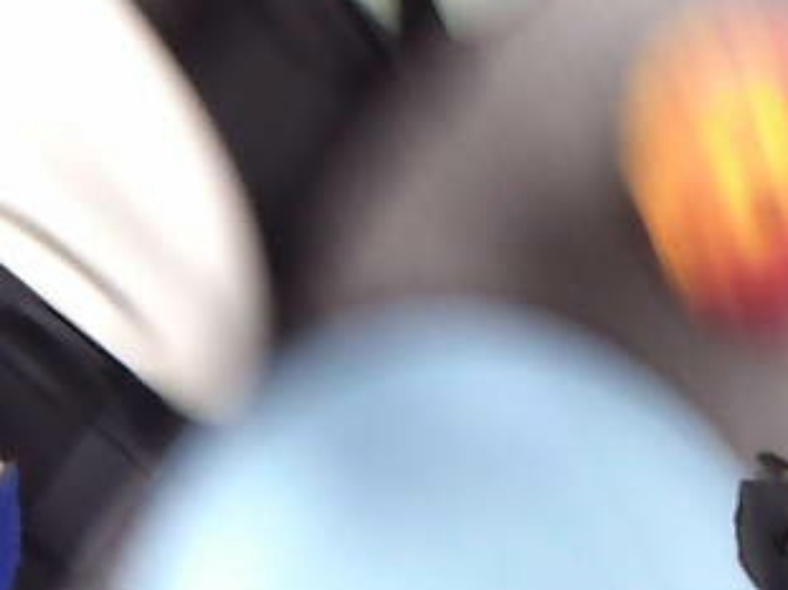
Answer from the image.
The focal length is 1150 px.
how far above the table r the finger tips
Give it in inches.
8.8 in
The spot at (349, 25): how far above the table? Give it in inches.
1.1 in
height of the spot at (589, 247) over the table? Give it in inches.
0.0 in
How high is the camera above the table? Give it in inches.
13.7 in
